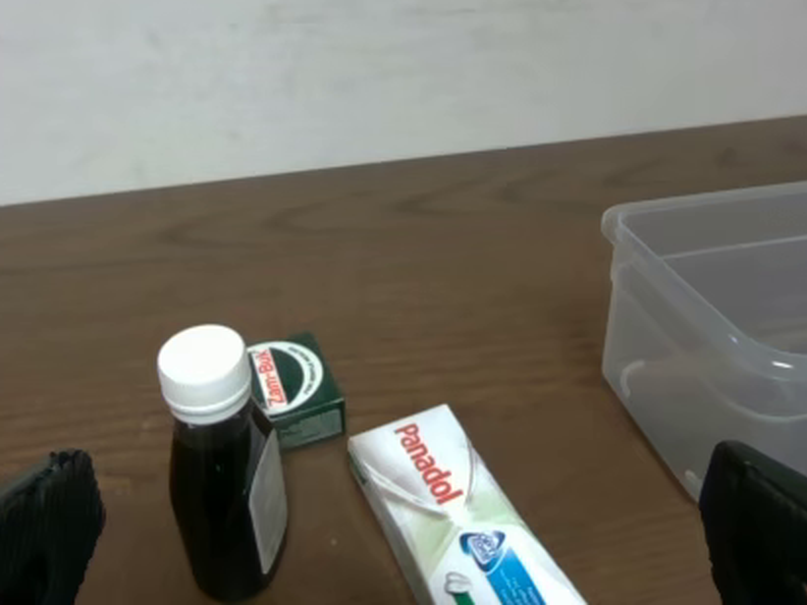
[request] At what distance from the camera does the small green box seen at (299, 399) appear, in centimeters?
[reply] 31.3 cm
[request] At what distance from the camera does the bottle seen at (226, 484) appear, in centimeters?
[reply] 21.9 cm
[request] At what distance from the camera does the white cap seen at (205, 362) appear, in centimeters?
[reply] 20.7 cm
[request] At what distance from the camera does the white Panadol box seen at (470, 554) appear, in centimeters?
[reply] 23.3 cm
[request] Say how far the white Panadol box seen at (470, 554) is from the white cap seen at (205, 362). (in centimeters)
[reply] 12.0 cm
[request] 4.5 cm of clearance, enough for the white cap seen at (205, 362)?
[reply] yes
